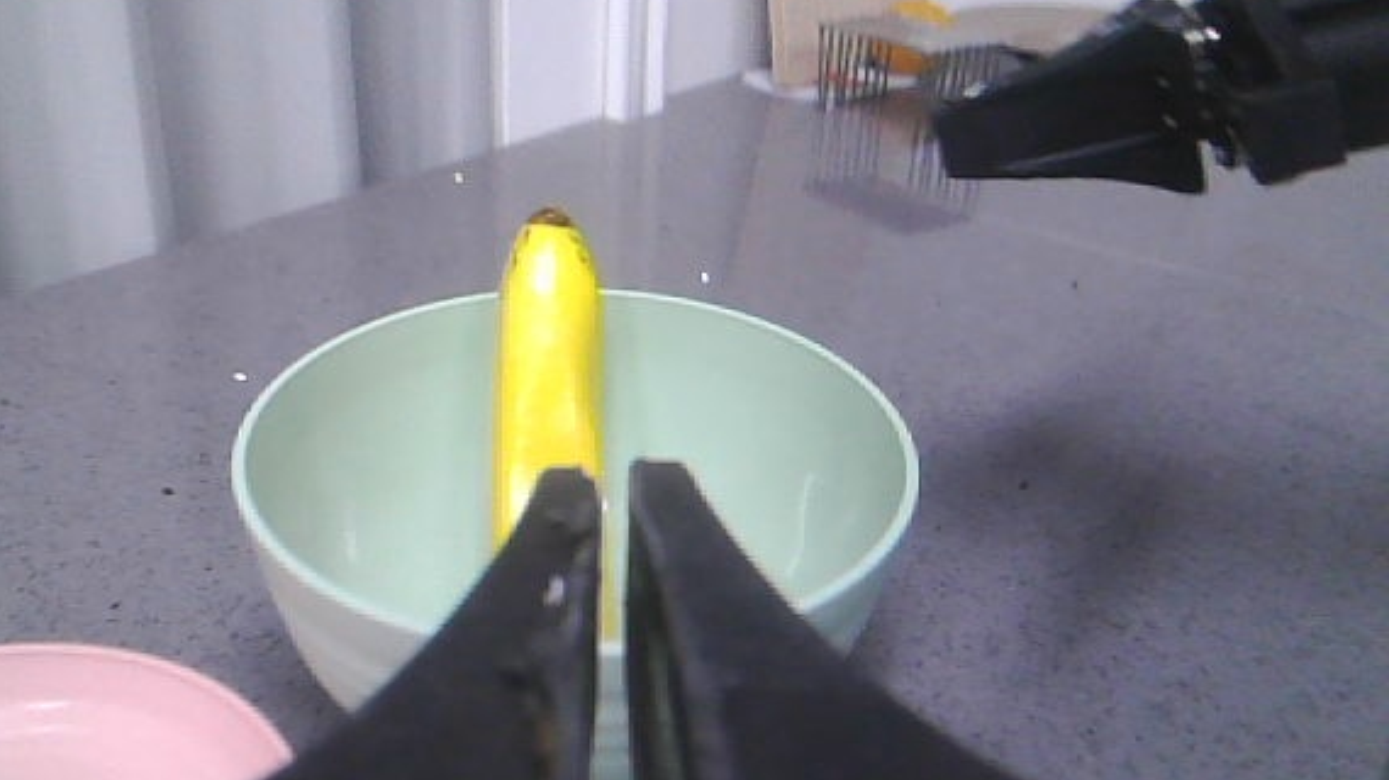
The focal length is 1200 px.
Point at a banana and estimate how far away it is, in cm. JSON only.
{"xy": [549, 361], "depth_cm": 41.1}
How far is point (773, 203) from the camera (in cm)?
82.8
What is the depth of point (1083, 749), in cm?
38.3
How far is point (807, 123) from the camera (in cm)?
101.1
